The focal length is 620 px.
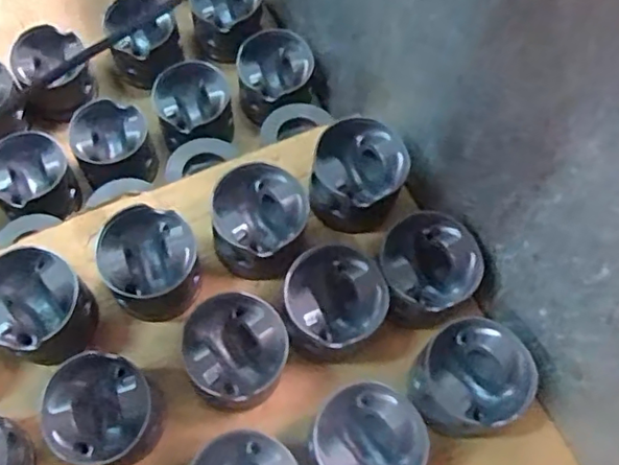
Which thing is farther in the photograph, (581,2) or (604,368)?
(604,368)

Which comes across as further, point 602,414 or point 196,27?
point 196,27

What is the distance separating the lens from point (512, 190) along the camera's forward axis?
49.9cm

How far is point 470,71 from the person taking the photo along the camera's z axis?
48.9cm

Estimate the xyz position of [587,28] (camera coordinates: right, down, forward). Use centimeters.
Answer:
(15.7, -11.5, 37.4)

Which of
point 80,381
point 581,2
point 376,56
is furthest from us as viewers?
point 376,56

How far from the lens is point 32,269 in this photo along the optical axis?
1.777 ft

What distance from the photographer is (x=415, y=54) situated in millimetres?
551

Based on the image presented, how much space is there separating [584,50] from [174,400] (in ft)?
1.366

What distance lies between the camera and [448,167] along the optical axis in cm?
57.2

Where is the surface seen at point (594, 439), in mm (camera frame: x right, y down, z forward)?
(227, 167, 513)

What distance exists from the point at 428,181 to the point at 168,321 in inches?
11.15

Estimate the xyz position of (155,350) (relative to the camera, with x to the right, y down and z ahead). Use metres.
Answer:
(-0.144, 0.110, 0.562)

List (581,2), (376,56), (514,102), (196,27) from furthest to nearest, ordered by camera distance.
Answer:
(196,27) > (376,56) > (514,102) > (581,2)

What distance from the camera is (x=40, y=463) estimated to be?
0.504 meters

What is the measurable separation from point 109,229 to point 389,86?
30.2 cm

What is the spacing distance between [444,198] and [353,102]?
6.66 inches

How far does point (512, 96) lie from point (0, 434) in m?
0.459

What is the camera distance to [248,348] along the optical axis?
0.539 m

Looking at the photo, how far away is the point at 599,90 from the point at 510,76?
0.078 meters

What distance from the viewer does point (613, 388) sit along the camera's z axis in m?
0.475

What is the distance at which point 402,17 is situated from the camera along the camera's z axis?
1.802ft

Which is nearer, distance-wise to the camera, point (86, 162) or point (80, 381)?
point (80, 381)
